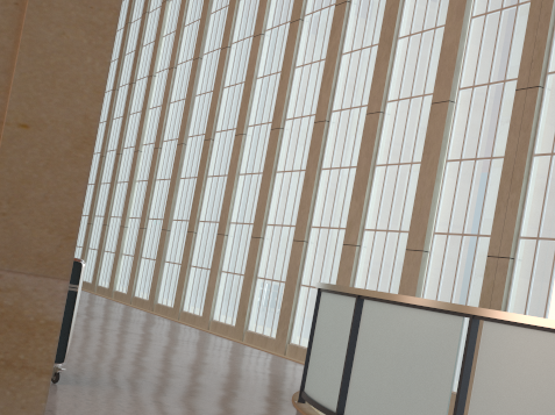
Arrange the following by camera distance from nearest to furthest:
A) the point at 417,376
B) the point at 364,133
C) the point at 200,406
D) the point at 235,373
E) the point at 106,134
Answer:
the point at 417,376, the point at 200,406, the point at 235,373, the point at 364,133, the point at 106,134

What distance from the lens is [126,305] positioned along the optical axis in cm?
3588

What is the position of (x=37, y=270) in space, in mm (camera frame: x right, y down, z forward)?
(-1455, 388, 6464)

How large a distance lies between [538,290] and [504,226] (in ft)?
5.71

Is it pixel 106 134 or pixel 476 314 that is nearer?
pixel 476 314

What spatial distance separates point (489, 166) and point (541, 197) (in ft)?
6.73

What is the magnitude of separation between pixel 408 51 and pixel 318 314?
13.0 meters

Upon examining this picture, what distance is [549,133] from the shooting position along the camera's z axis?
1996cm

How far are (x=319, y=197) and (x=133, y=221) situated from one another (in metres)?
19.2

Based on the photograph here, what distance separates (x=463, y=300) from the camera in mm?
21569

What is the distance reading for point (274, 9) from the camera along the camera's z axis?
35.6 meters

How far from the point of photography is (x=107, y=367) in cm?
1535

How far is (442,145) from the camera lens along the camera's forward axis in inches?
921

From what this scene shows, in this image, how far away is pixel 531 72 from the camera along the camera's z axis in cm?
2069

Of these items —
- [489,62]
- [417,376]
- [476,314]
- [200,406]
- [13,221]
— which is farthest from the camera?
[489,62]

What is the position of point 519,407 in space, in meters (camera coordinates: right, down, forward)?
(2.32, 1.92, 9.64)

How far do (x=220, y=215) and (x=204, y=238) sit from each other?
1883 mm

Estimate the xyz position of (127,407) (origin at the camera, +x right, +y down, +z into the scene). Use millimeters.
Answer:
(-1669, 2242, 11654)

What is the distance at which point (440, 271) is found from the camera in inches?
891

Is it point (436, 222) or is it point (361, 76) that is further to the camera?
point (361, 76)

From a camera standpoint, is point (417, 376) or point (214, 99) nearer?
point (417, 376)

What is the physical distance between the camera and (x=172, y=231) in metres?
41.2

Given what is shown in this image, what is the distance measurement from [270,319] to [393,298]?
19387mm
